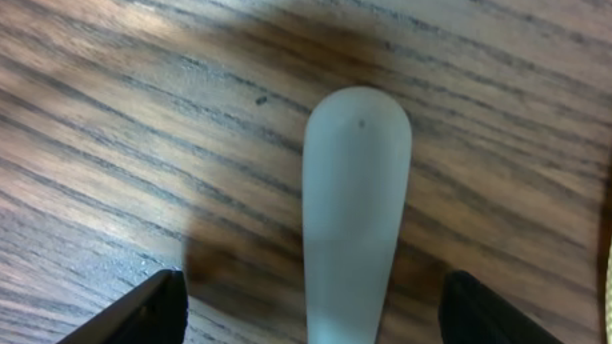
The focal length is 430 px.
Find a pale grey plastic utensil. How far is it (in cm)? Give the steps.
Pixel: (358, 128)
Edges: (304, 231), (396, 237)
Apparent size = √((396 − 304)² + (237 − 231)²) = 92 px
Real size ≈ 2.1 cm
Distance from the camera = focal length × real size / apparent size = 430 × 2.1 / 92 = 9.8 cm
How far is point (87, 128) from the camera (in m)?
0.096
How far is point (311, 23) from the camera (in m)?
0.090
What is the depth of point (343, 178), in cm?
9.6
